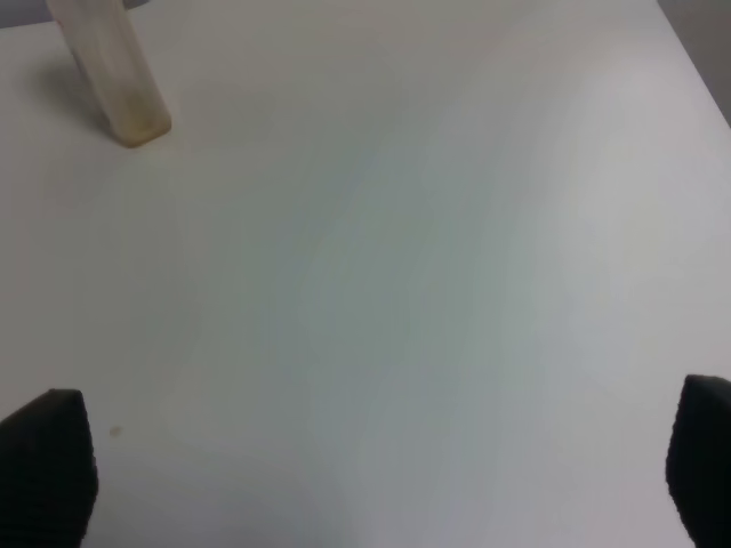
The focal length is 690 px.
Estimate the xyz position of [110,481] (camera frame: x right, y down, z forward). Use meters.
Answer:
(-0.041, 0.033, 0.112)

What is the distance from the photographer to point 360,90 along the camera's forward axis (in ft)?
1.748

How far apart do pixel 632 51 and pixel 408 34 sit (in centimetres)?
17.6

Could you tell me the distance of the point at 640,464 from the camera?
1.105ft

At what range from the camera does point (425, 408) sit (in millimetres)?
364

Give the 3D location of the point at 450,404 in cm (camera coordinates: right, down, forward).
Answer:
(4.6, 6.7, 36.4)

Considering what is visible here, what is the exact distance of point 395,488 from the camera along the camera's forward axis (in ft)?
1.111

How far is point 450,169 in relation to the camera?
0.472 metres

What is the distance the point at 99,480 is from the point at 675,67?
0.531 metres

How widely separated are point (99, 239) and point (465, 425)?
26.7 cm

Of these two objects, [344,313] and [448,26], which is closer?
[344,313]

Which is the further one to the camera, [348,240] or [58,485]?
[348,240]

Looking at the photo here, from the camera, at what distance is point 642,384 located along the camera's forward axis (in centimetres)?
36.4

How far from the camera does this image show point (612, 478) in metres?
0.334

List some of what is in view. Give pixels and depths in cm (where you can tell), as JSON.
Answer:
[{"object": "bare white tabletop", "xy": [434, 263], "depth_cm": 42.3}, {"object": "clear squarish plastic bottle", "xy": [115, 80]}]

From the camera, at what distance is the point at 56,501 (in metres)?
0.094

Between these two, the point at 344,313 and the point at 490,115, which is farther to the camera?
the point at 490,115
